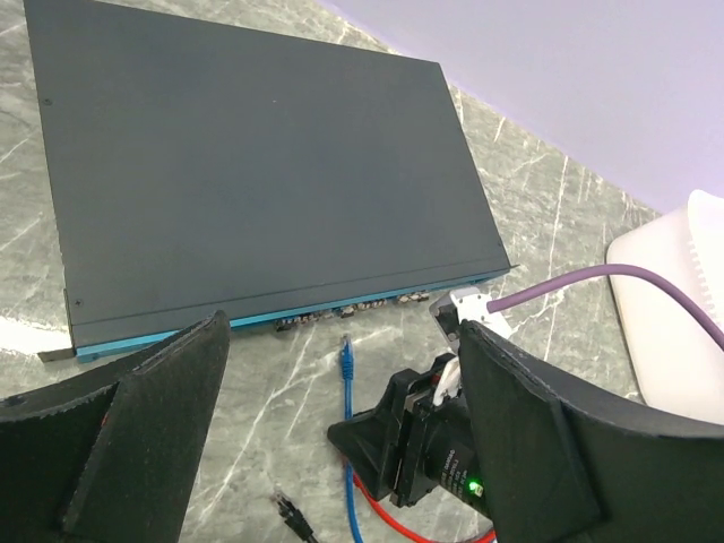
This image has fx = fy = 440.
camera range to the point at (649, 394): 64cm.
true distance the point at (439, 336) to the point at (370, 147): 22cm.
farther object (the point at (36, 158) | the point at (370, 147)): The point at (370, 147).
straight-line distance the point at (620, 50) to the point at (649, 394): 48cm.
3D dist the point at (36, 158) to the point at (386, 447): 35cm.
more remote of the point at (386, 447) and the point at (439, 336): The point at (439, 336).
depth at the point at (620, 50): 58cm.
